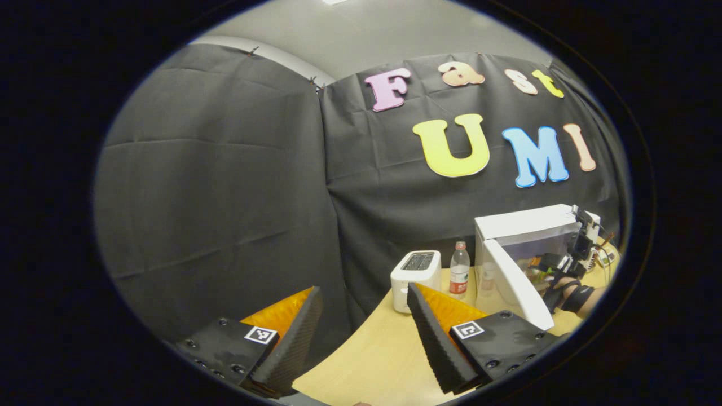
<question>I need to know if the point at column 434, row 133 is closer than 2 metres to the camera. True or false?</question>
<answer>true</answer>
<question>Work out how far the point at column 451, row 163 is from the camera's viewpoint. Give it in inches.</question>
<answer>about 28.1 inches</answer>
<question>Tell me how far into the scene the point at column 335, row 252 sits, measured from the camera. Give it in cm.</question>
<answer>about 89.1 centimetres</answer>
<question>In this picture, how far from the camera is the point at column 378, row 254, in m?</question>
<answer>about 0.917 metres</answer>
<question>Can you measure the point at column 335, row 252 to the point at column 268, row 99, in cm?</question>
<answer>about 96.5 centimetres</answer>
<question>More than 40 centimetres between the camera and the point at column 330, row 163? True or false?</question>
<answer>true</answer>
